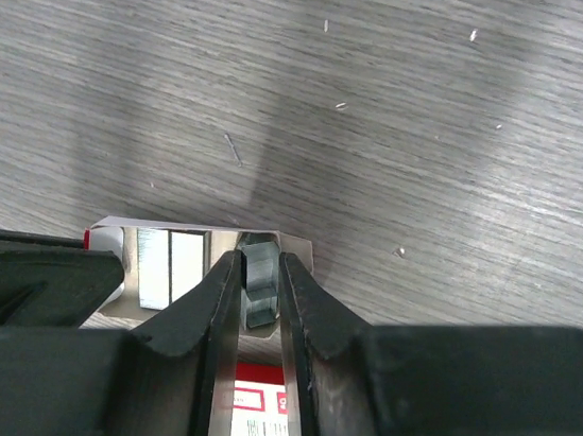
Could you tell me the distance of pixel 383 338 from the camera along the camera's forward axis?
0.114 ft

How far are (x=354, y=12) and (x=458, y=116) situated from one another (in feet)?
0.147

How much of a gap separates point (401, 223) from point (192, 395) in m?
0.106

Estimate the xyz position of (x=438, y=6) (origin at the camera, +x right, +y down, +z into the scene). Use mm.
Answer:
(42, -61, 122)

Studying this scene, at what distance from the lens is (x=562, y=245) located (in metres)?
0.136

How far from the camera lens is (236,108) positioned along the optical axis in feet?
0.470

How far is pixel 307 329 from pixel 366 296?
0.081 metres

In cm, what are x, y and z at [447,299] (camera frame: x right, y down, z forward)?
(5.5, 2.9, 15.0)

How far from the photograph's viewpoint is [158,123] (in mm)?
151

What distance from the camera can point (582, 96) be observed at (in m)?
0.122

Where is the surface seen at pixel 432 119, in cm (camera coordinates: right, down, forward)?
(4.4, -3.1, 13.2)

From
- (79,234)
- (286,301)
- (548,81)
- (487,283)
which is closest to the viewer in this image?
(286,301)

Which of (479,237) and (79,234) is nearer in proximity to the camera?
(479,237)

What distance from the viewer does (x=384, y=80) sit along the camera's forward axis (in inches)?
5.16

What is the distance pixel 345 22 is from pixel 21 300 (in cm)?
13.1

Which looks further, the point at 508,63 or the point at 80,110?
the point at 80,110

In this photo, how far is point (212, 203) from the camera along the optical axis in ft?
0.513

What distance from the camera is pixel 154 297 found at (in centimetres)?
16.3

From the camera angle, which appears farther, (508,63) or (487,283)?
(487,283)

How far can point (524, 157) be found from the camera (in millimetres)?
130

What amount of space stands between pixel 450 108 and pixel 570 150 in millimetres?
37

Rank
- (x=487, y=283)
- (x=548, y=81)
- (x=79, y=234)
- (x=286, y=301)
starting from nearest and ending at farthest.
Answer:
(x=286, y=301) < (x=548, y=81) < (x=487, y=283) < (x=79, y=234)

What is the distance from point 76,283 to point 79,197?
4.4 centimetres
